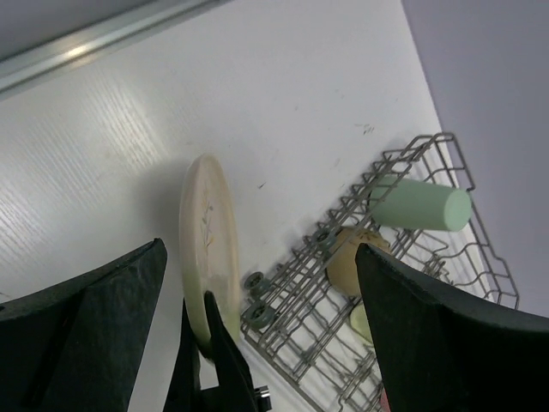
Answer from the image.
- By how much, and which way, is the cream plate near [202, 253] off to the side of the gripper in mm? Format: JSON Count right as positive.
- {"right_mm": -49}
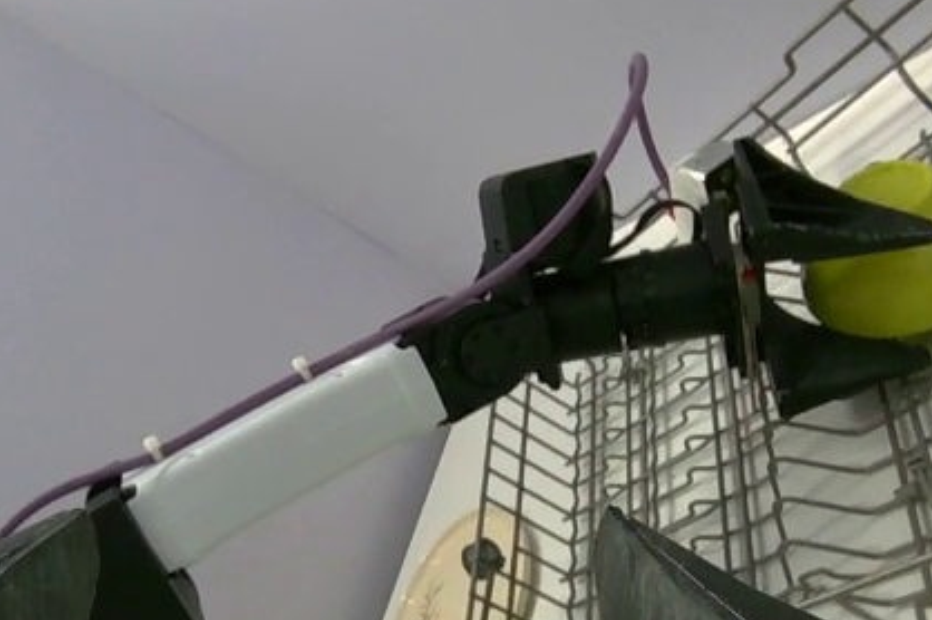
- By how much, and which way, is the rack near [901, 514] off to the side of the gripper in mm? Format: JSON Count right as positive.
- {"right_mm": 283}
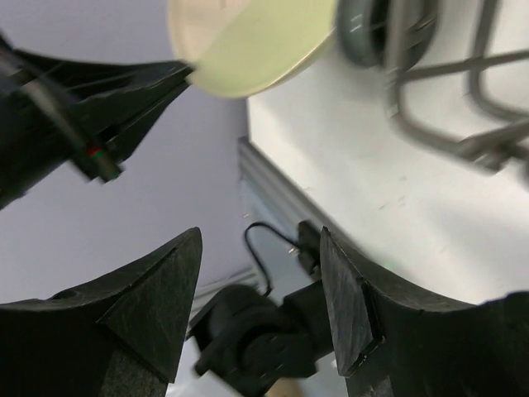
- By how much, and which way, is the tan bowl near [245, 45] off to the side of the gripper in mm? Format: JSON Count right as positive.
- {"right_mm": -12}
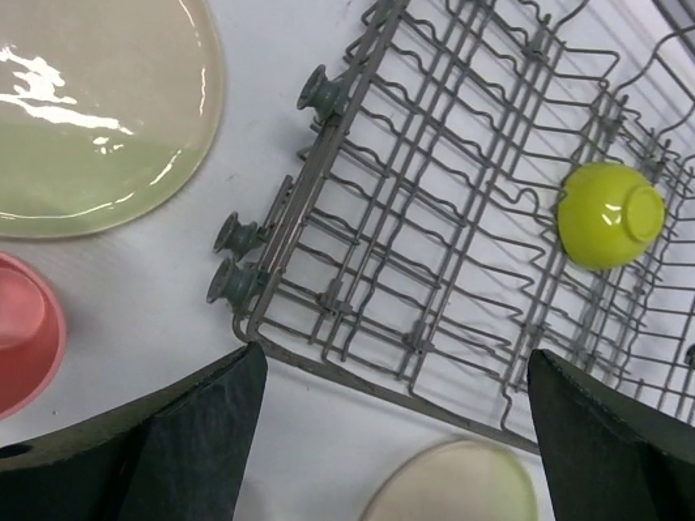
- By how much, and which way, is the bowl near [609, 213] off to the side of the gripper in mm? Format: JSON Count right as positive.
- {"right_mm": 182}
